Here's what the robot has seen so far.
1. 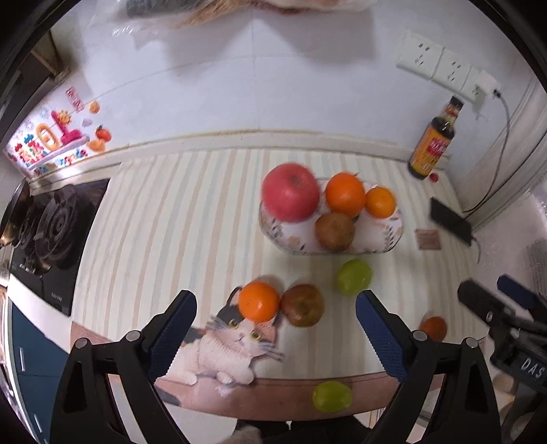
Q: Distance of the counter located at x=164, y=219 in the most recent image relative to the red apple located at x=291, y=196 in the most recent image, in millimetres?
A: 271 mm
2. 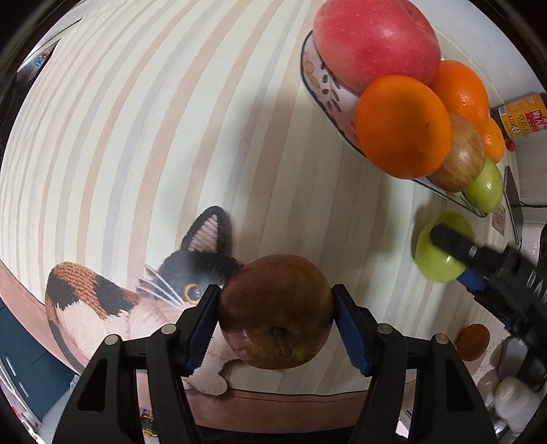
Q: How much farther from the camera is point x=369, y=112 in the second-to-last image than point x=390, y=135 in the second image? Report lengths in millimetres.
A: 287 mm
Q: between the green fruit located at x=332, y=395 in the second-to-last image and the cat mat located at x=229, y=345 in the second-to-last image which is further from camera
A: the cat mat
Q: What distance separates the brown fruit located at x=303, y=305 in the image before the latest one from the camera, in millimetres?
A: 270 mm
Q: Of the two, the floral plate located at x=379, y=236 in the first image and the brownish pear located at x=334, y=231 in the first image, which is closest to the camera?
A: the brownish pear
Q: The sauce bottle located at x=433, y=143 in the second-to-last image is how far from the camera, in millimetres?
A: 335 mm
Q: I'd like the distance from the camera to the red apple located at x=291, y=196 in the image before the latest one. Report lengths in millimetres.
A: 310 mm
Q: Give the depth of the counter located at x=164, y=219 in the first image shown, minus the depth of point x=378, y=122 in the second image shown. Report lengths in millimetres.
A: 314 mm
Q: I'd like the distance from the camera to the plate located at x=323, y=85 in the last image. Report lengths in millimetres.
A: 127 mm
